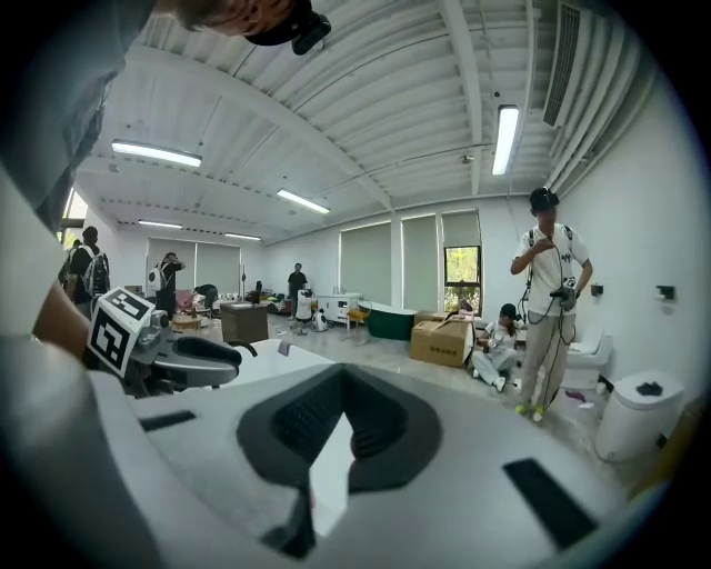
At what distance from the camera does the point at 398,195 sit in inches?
118.57

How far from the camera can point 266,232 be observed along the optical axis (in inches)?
177.81

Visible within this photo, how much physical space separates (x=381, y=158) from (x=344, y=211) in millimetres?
1871

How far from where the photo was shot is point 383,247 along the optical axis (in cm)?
352.9

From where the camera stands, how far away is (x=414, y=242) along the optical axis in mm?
3270

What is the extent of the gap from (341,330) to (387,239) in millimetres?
2148

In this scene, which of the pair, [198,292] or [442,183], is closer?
[442,183]

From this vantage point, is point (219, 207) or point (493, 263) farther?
point (219, 207)

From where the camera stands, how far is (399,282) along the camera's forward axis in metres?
3.37

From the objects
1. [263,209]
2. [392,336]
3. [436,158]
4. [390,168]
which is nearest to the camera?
[436,158]

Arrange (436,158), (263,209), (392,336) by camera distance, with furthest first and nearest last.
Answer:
1. (263,209)
2. (392,336)
3. (436,158)

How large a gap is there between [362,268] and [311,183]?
2033 mm

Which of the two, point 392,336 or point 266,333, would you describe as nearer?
point 266,333

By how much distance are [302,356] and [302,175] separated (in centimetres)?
255.4

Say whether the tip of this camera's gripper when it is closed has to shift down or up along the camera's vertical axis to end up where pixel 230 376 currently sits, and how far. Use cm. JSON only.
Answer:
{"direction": "down", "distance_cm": 5.7}

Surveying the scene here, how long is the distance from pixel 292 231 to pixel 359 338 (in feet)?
12.00

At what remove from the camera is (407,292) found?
335.4 cm

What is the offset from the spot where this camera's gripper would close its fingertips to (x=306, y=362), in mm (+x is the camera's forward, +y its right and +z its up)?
(1032, -341, -526)

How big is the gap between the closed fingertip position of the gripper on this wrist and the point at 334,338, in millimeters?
3002

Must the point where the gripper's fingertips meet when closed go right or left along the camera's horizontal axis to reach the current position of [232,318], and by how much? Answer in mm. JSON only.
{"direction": "left", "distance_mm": 1511}

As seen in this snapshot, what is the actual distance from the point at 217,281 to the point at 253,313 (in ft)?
13.61

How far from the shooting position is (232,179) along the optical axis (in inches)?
82.94

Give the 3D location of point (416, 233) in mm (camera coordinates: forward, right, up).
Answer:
(3259, 1284, 1030)

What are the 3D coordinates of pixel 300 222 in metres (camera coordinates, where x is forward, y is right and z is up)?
(4.330, -1.455, 1.675)

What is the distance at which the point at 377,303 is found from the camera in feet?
10.95

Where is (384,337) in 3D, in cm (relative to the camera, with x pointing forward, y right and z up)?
(292.6, 56.5, -96.6)

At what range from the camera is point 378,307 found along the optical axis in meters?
3.12
